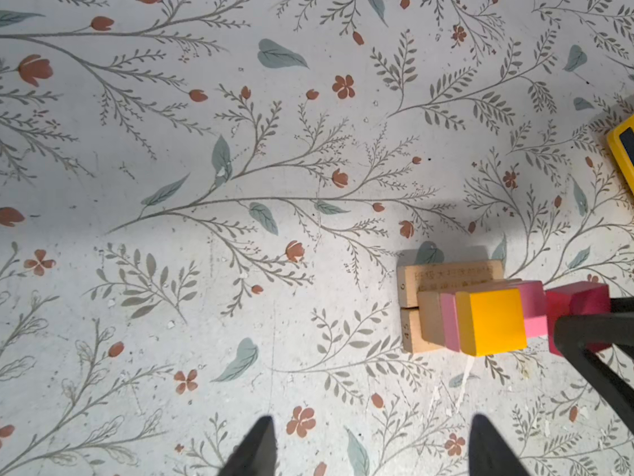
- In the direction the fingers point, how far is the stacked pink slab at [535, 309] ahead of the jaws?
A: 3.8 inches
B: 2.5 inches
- A
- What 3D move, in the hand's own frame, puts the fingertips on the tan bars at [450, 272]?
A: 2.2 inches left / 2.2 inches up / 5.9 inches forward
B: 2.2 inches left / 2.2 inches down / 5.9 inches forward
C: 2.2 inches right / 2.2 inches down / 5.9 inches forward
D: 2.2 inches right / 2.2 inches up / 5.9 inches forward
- C
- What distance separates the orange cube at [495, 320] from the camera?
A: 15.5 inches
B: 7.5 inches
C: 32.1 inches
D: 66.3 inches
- B
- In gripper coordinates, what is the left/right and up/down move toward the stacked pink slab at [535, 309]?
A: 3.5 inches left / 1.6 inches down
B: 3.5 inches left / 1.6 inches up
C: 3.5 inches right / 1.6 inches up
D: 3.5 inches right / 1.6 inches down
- D
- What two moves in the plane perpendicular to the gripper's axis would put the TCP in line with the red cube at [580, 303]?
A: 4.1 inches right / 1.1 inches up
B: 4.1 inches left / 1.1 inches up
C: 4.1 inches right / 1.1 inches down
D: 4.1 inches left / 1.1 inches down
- C
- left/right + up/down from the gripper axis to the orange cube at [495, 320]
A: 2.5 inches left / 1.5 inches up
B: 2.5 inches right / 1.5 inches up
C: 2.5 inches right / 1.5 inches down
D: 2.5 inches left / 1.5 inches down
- C
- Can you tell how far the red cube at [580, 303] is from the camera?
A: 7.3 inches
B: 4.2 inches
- A
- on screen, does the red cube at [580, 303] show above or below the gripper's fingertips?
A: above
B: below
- A
